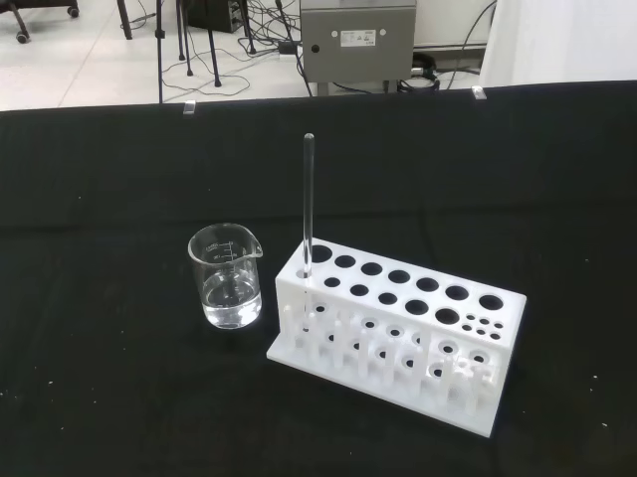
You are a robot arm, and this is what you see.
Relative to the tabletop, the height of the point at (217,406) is 0.0 inches.
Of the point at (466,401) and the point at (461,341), the point at (466,401) is lower.
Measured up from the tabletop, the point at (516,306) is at 3.5 inches.
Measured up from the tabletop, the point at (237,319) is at 0.6 inches.
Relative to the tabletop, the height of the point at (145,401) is 0.0 inches.
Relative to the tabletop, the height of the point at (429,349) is 2.4 inches.
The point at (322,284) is 3.5 inches above the tabletop.
